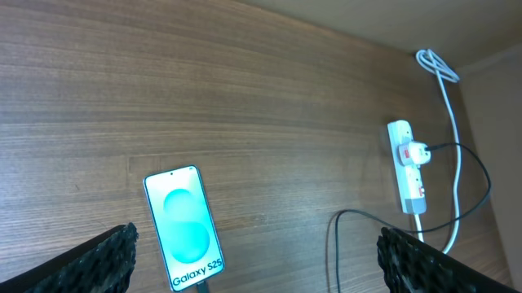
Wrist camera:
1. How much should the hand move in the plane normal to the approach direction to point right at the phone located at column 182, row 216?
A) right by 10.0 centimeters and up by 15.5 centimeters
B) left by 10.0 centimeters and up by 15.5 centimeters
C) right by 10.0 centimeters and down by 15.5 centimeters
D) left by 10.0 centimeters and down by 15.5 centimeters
D
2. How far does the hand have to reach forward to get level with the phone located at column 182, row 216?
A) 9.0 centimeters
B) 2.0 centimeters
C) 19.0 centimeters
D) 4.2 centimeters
C
